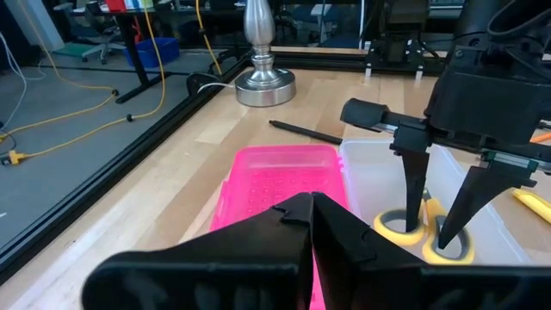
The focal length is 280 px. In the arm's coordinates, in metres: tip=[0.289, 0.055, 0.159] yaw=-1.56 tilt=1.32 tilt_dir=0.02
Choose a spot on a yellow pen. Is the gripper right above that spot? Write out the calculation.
Yellow pen: pixel (529, 198)
Spot straight below the gripper: below the picture
Gap right in the picture ≈ 0.267 m
Gap up in the picture ≈ 0.151 m
Picture right, in the arm's axes = (cos(yaw), sin(yaw)) = (cos(-1.56), sin(-1.56)) = (0.011, -1.000)
Picture up, in the arm's axes = (-sin(yaw), cos(yaw)) = (1.000, 0.011)
Move = gap right × picture right + gap up × picture up = 0.267 × (0.011, -1.000) + 0.151 × (1.000, 0.011) = (0.154, -0.265) m
Goal = tip + move = (0.289, 0.055) + (0.154, -0.265) = (0.443, -0.210) m
Length of the move = √(0.154² + (-0.265)²) = 0.306 m
Lined up (within 0.02 m)? 0.306 ≥ 0.02, so no
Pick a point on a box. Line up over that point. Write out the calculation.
Box: pixel (374, 168)
Spot straight below the gripper: below the picture
Gap right in the picture ≈ 0.114 m
Gap up in the picture ≈ 0.225 m
Picture right, in the arm's axes = (cos(yaw), sin(yaw)) = (cos(-1.56), sin(-1.56)) = (0.011, -1.000)
Picture up, in the arm's axes = (-sin(yaw), cos(yaw)) = (1.000, 0.011)
Move = gap right × picture right + gap up × picture up = 0.114 × (0.011, -1.000) + 0.225 × (1.000, 0.011) = (0.226, -0.112) m
Goal = tip + move = (0.289, 0.055) + (0.226, -0.112) = (0.515, -0.057) m
Length of the move = √(0.226² + (-0.112)²) = 0.252 m
Lined up already (within 0.02 m)? 0.252 ≥ 0.02, so no
